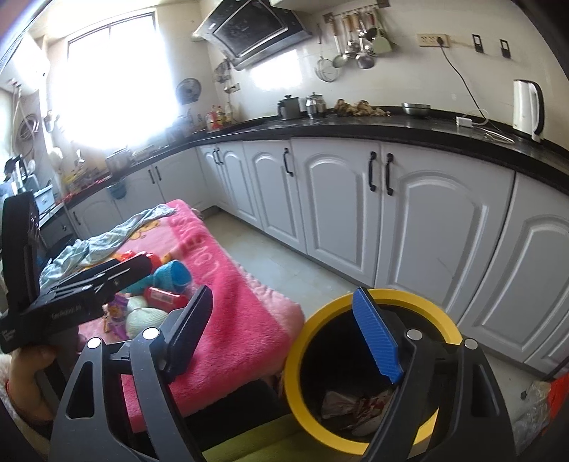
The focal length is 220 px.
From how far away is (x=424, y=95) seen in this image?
71.1 cm

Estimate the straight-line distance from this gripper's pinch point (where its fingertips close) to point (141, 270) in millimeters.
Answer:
114

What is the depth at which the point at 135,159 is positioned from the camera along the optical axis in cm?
163.6

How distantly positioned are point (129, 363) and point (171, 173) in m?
1.890

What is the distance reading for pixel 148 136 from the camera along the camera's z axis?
178.1 centimetres

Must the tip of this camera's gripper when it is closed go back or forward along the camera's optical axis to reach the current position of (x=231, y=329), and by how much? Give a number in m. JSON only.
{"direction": "forward", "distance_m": 0.147}

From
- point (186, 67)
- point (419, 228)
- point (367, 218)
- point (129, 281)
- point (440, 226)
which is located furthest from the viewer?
point (186, 67)

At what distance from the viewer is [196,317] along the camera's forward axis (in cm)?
9.8

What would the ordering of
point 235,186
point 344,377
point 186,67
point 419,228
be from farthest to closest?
point 186,67 → point 235,186 → point 419,228 → point 344,377

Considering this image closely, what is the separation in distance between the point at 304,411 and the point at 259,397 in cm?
8.9

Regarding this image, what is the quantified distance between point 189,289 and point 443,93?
47.18 inches

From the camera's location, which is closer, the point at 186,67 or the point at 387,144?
the point at 387,144

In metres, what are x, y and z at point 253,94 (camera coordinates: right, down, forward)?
(-0.264, -1.241, 1.652)

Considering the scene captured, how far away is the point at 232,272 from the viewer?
1.240 feet

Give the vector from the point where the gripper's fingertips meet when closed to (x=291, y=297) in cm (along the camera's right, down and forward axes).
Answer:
(4.0, 27.9, 91.6)

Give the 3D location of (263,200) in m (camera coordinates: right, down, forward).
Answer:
(-0.108, -0.187, 1.233)

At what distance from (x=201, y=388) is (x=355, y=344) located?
0.315m

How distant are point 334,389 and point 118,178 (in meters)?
1.906

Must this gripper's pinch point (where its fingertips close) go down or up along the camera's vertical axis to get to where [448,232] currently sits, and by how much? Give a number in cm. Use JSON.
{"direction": "up", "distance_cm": 4.0}

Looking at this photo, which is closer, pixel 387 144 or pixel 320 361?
pixel 320 361

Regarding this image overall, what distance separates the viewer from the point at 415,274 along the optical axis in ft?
2.106

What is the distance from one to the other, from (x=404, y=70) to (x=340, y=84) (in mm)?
422

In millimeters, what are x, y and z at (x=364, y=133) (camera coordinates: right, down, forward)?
(233, -286, 545)

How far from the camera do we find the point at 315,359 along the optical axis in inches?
13.15

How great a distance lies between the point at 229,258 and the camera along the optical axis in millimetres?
435

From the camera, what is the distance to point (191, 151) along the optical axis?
169.2cm

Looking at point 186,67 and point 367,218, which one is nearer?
point 367,218
